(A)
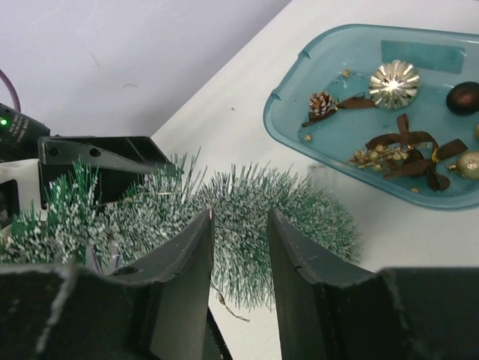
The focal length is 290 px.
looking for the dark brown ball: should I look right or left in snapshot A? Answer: Right.
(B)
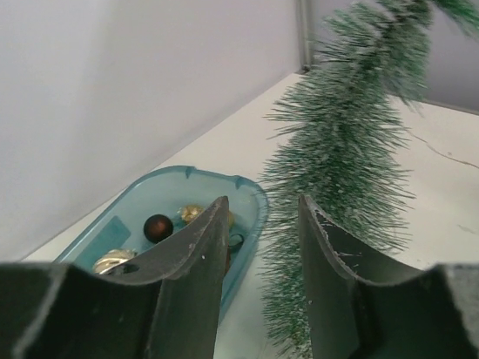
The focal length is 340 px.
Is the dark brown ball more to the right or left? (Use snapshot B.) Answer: Left.
